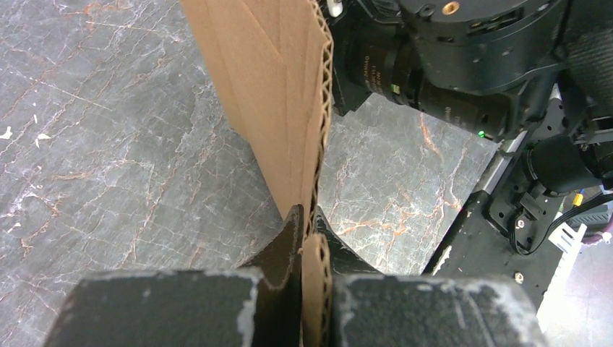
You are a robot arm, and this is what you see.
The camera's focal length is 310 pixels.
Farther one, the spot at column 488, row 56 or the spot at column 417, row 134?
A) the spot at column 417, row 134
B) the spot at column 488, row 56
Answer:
A
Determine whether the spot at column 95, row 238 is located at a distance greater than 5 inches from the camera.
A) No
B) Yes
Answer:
B
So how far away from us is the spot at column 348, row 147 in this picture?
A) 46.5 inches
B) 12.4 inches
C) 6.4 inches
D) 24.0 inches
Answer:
B
